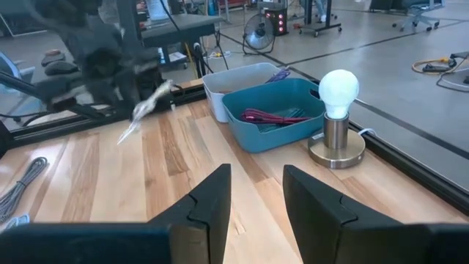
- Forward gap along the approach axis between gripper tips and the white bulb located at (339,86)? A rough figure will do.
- Around 0.26 m forward.
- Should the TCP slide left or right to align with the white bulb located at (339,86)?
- For the white bulb located at (339,86), it's right.
